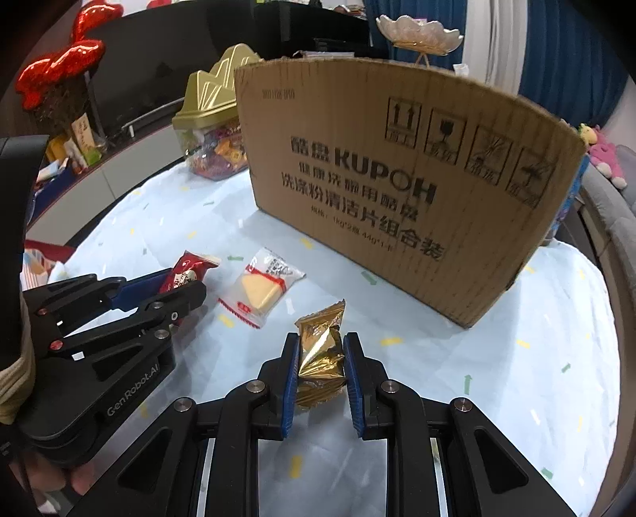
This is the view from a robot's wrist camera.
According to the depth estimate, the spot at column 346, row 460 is 0.108 meters from the camera.
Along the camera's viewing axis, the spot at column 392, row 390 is 0.073 meters out.
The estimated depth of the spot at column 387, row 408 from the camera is 0.069 meters.
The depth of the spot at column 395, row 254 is 0.162 meters.
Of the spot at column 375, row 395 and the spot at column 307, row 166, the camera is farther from the spot at column 307, row 166.
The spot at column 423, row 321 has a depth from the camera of 0.165 meters.
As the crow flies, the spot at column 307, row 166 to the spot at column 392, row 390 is 0.148 meters.
